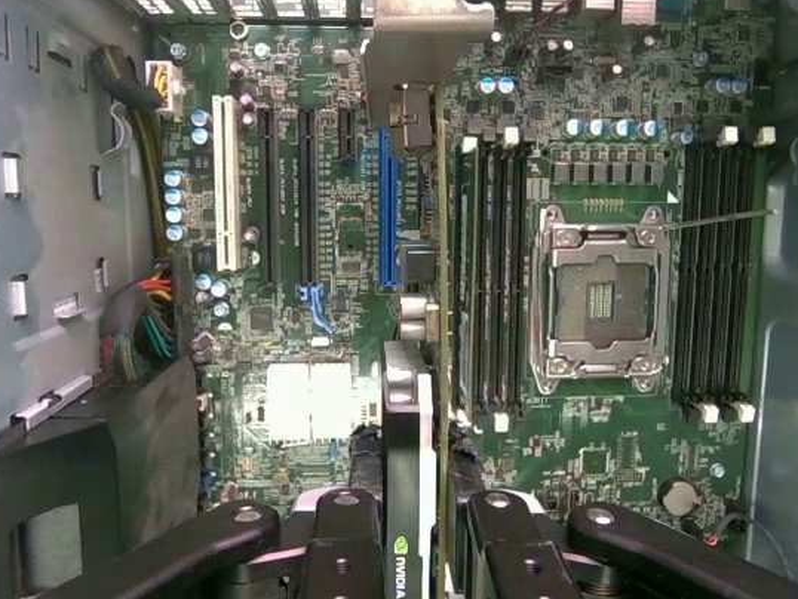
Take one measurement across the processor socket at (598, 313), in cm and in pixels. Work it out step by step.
Actual span ≈ 8.3 cm
Edges: (598, 376), (600, 223)
Span in the image = sqrt((600 - 598)^2 + (376 - 223)^2) = 153 px
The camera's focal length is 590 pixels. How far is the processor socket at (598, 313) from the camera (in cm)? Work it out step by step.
Depth = focal length * actual span / span in the image = 590 * 8.3 / 153 = 32.0 cm
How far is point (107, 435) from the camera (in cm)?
19.4
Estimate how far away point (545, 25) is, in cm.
29.5
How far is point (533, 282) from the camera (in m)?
0.312
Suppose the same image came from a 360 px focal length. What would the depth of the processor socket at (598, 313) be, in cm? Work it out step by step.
Depth = focal length * actual span / span in the image = 360 * 8.3 / 153 = 19.5 cm
